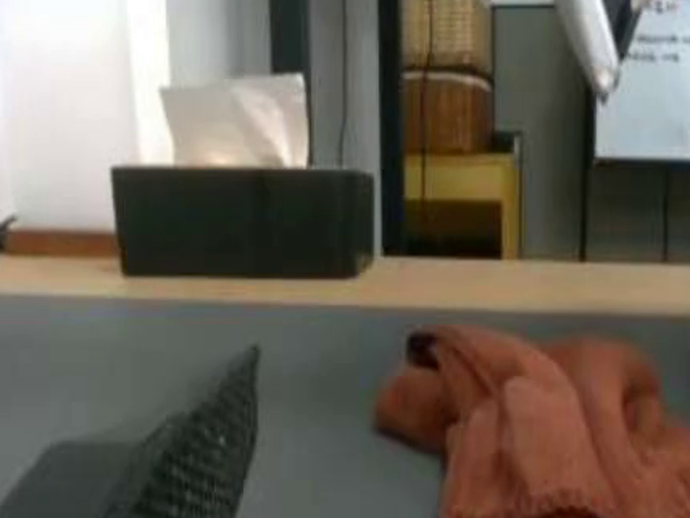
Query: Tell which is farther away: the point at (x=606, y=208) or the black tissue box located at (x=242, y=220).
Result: The point at (x=606, y=208) is further away.
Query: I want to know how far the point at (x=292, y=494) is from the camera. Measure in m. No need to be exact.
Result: Its depth is about 0.34 m.
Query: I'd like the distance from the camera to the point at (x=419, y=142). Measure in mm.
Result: 2323 mm, roughly.
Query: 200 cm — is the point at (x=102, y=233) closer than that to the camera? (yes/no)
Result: yes
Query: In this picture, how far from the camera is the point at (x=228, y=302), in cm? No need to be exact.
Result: 73 cm.
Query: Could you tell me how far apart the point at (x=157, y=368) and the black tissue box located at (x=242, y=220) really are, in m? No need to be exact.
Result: Roughly 0.31 m.
